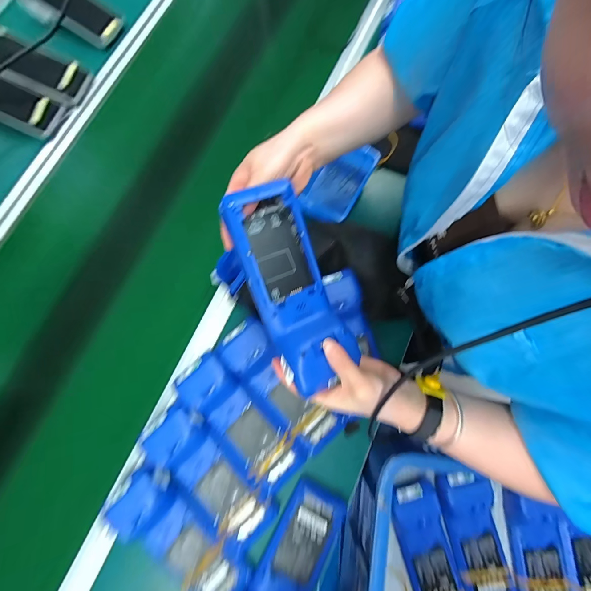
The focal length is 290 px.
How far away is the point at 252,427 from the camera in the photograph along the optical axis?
1.472ft

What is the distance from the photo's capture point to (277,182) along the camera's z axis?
1.012 ft

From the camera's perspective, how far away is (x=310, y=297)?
0.323 m

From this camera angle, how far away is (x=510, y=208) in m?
0.256

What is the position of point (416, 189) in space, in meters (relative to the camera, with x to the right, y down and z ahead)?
(0.133, -0.117, 0.319)

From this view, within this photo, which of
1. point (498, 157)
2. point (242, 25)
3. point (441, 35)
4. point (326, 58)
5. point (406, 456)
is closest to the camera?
point (498, 157)

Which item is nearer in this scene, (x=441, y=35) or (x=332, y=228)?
(x=441, y=35)

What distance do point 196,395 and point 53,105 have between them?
60.9 cm

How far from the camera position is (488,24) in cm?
21.6

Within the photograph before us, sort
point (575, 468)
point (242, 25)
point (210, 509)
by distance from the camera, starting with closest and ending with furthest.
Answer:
point (575, 468)
point (210, 509)
point (242, 25)

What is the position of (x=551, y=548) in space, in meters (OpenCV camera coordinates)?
(0.419, 0.414, 0.476)

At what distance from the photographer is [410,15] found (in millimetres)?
307

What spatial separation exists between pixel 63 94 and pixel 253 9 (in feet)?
1.828

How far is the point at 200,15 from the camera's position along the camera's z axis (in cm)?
68.9

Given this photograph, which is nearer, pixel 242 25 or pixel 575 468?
pixel 575 468

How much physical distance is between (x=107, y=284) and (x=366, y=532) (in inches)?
27.85

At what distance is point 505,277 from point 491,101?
0.470 feet

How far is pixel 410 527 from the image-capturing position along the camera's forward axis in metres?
0.450

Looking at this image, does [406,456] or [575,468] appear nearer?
[575,468]

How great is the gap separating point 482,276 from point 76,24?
0.847m

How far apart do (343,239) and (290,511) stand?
1.391ft

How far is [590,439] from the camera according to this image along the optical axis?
0.223 metres

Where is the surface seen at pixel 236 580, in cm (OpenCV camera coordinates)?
(-8.1, 39.6, 40.3)
